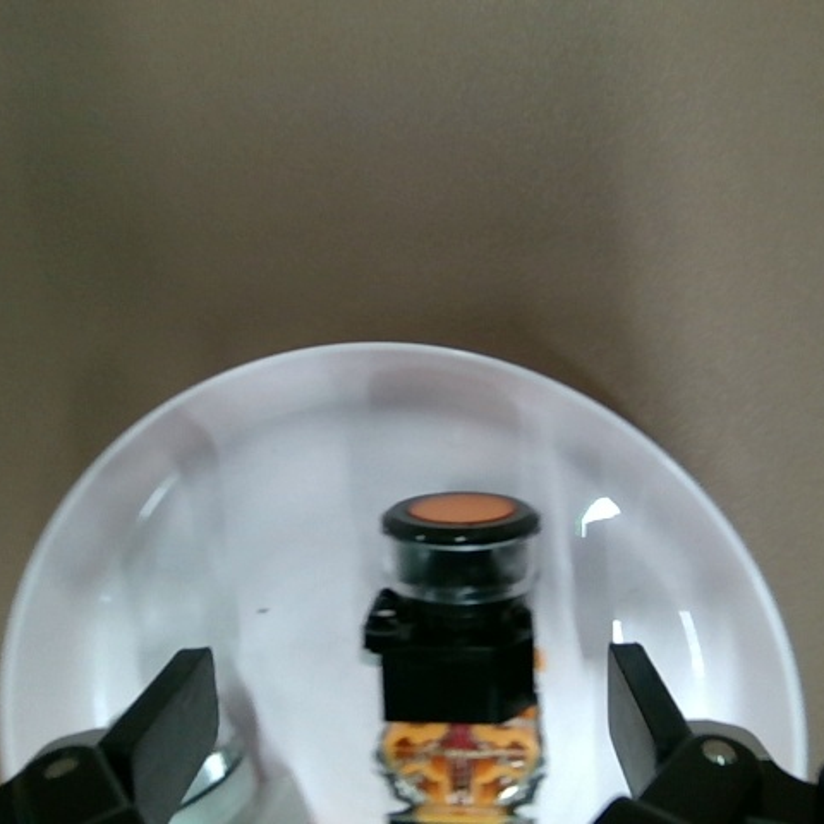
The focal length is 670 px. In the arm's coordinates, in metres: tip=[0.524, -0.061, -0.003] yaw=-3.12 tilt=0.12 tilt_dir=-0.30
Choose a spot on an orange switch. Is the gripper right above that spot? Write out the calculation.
Orange switch: pixel (457, 644)
Spot straight below the gripper: (411, 656)
Error right in the picture ≈ 0.014 m
Error up in the picture ≈ 0.015 m
Picture right, in the arm's axes = (cos(yaw), sin(yaw)) = (cos(-3.12), sin(-3.12)) = (-1.000, -0.022)
Picture up, in the arm's axes = (-sin(yaw), cos(yaw)) = (0.022, -1.000)
Move = error right × picture right + error up × picture up = 0.014 × (-1.000, -0.022) + 0.015 × (0.022, -1.000) = (-0.014, -0.015) m
Target = tip + move = (0.524, -0.061) + (-0.014, -0.015) = (0.510, -0.076) m
Distance to move = √((-0.014)² + (-0.015)²) = 0.021 m
Lined up (within 0.02 m)? 0.021 ≥ 0.02, so no
